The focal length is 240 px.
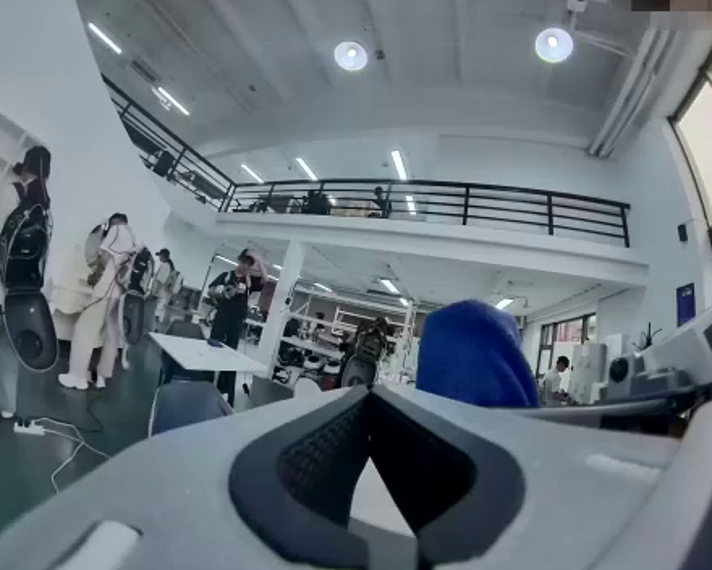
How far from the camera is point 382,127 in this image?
443.3 centimetres

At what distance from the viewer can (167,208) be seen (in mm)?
2854

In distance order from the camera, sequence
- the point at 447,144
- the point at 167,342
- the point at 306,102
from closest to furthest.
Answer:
the point at 167,342, the point at 447,144, the point at 306,102

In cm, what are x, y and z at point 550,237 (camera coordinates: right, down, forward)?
(253.7, -59.1, 259.5)

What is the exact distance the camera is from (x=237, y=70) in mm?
4635

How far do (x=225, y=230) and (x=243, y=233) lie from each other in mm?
636

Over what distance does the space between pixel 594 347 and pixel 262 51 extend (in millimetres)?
8839

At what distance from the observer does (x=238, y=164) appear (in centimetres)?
807.5

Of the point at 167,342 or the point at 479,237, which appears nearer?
the point at 167,342

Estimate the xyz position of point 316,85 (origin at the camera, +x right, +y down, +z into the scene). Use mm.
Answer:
(-1075, -4976, 4984)

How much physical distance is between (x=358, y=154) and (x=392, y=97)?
2360 mm

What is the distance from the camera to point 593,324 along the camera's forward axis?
12.536ft

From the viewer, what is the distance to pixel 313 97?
5228 mm

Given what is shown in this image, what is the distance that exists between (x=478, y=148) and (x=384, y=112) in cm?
213.2

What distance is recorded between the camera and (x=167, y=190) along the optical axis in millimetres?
4081

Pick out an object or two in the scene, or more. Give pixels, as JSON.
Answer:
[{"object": "cloth", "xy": [474, 353]}]

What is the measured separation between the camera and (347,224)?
3.763 meters

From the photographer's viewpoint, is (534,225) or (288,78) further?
(288,78)
